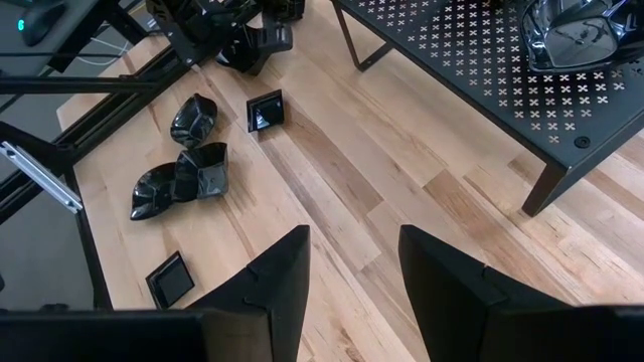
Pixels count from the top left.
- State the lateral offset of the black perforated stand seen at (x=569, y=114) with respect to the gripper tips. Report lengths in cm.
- Best guess: 17.5 centimeters right.
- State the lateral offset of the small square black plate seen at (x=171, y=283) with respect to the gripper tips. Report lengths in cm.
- Best guess: 23.0 centimeters left.
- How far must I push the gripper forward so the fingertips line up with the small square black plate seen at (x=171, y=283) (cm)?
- Estimated 27.7 centimeters.
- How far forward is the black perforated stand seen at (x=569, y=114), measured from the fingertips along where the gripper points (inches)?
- Something like 6.2 inches.
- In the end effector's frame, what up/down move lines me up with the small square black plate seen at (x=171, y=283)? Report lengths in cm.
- It's 23.7 centimeters down.
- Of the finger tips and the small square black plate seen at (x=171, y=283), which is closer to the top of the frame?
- The finger tips are nearer the top of the frame than the small square black plate seen at (x=171, y=283).
